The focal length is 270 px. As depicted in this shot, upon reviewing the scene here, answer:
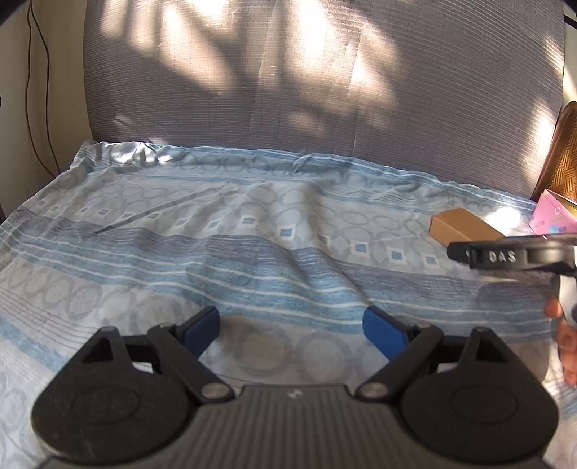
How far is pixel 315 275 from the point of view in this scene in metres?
0.188

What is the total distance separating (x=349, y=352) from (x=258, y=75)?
1.051 feet

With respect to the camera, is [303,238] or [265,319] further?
[303,238]

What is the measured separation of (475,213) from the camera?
1.023 feet

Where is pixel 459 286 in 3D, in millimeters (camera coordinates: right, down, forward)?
(138, 32, 194)

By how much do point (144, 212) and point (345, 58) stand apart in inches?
11.39

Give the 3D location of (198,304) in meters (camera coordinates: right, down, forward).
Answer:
(-0.058, 0.034, 0.153)

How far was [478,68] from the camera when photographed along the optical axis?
9.33 inches

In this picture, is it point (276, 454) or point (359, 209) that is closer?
point (276, 454)

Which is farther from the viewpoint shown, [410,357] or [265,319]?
[265,319]

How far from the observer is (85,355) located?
64mm

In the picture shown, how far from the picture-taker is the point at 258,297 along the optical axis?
0.169m

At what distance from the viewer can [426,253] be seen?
22.8 centimetres

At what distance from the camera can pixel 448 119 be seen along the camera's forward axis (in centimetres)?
29.4

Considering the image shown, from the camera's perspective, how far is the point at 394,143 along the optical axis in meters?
0.328

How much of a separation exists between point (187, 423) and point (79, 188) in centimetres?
35.5

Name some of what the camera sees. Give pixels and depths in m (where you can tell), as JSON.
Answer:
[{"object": "dark cable", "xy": [47, 90]}, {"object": "grey ribbed backrest", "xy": [307, 90], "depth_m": 0.296}]

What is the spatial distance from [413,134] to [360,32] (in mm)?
154
